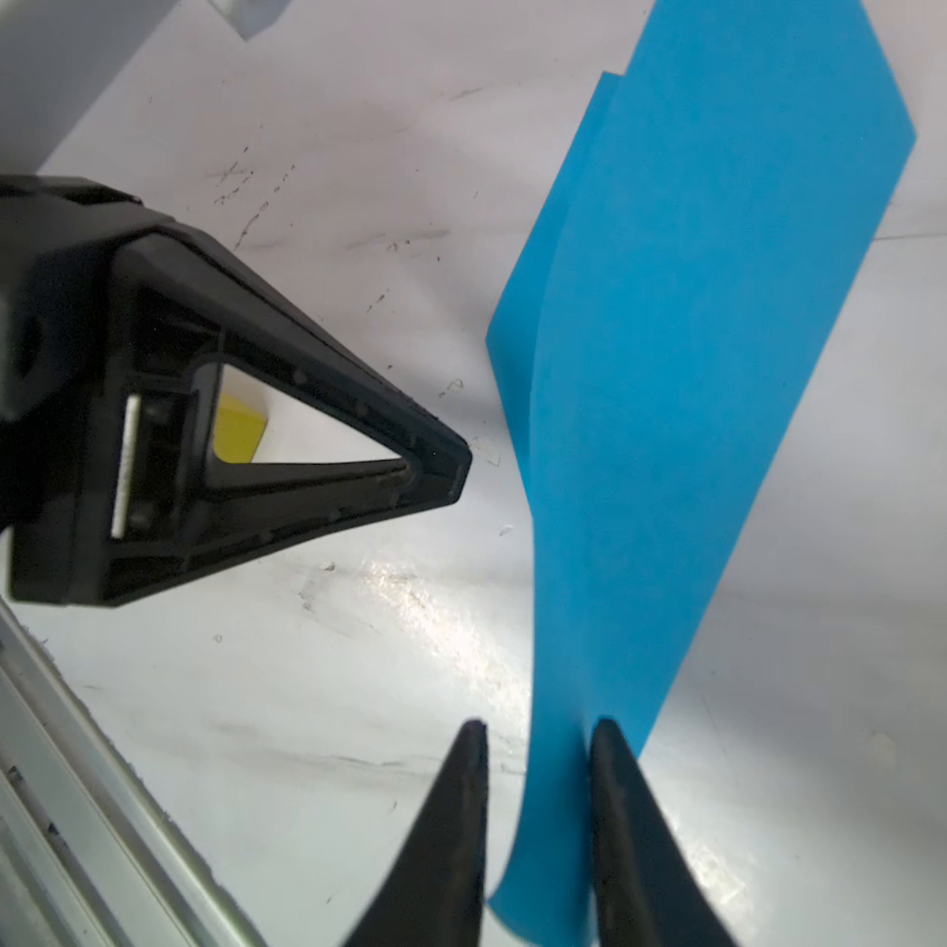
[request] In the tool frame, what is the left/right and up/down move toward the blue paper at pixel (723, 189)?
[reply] 2.2 inches to the right, 3.2 inches up
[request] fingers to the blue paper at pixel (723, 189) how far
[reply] 5.6 inches
